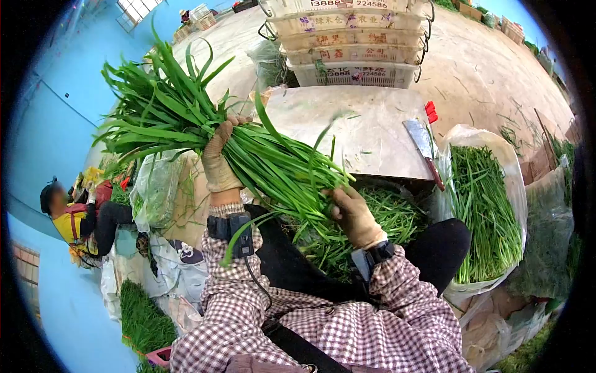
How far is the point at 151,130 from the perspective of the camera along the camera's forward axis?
7.63 inches

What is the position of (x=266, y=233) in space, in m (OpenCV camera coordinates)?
(-0.101, 0.139, 0.614)

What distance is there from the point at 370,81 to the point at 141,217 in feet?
4.956

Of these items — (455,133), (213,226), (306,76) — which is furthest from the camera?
(306,76)

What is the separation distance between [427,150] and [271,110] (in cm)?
63.7

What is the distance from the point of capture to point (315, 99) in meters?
0.732

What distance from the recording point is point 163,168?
3.278 ft

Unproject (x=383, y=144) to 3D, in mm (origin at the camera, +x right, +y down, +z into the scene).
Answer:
(293, -155, 583)

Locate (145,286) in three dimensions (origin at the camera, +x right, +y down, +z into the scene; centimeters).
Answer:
(-120.4, 75.6, 101.8)

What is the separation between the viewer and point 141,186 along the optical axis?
2.683 feet

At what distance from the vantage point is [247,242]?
27.5 centimetres

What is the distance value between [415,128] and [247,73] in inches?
60.71

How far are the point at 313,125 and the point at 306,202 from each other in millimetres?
432

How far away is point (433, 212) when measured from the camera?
0.568 metres

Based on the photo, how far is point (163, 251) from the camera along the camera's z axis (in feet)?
3.524

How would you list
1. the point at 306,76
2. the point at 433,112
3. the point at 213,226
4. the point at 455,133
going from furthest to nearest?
1. the point at 306,76
2. the point at 433,112
3. the point at 455,133
4. the point at 213,226

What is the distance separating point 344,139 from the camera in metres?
0.631

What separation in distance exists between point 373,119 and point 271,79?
83.7cm

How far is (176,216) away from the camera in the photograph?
3.702ft

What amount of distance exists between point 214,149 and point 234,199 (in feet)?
0.304

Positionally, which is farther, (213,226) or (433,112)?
(433,112)

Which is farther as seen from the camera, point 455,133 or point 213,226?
point 455,133
